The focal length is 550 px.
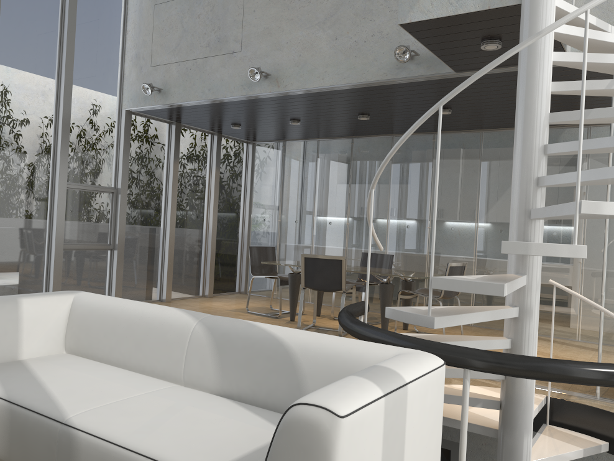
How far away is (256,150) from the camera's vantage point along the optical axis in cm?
976

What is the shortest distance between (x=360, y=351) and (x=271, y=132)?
6.64 m

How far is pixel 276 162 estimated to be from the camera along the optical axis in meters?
9.46

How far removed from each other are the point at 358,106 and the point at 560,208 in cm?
404

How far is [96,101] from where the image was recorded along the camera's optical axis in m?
7.22

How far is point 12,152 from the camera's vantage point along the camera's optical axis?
6.33 metres

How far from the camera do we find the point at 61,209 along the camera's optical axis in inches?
266

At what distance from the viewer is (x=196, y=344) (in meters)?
2.80

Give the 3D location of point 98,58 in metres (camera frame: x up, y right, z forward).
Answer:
(2.25, -2.73, 7.21)

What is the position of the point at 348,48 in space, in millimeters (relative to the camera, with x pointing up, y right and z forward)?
(1850, 420, 5589)

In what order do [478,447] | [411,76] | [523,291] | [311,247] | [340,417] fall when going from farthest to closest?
[311,247]
[478,447]
[411,76]
[523,291]
[340,417]

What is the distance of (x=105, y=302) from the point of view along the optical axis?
333 centimetres

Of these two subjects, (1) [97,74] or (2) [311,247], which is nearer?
(1) [97,74]

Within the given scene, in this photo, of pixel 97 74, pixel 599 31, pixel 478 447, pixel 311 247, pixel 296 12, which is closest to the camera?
pixel 599 31

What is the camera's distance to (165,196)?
8.28 meters

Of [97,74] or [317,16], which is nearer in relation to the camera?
[317,16]

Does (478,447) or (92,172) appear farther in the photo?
(92,172)

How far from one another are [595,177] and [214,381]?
7.23 feet

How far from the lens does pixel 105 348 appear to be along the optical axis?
3160 millimetres

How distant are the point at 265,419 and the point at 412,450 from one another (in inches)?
25.8

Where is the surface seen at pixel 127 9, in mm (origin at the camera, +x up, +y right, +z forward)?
(3008, -2454, 7500)

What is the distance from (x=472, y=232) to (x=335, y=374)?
573 centimetres

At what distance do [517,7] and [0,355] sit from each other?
3.74 metres
